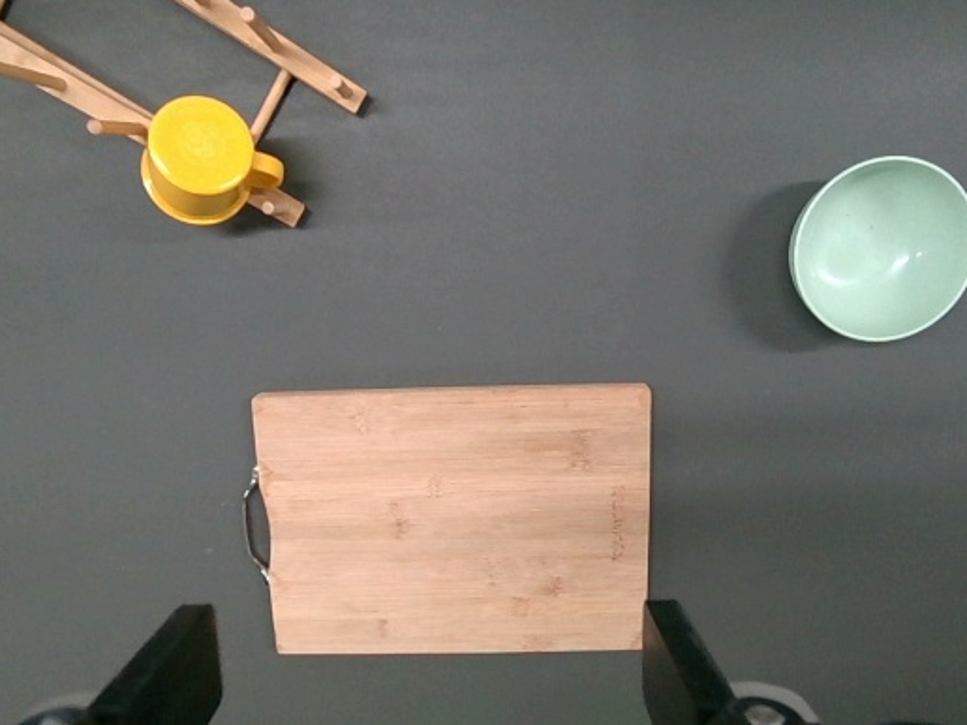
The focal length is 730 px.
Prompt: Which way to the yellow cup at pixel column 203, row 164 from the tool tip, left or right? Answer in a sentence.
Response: For alignment with the yellow cup at pixel column 203, row 164, the direction of travel is left.

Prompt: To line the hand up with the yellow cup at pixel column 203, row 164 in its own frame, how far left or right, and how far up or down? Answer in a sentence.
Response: It's 17.3 cm left and 17.3 cm up in the gripper's frame.

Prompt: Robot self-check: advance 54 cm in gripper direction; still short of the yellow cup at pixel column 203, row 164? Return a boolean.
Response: false

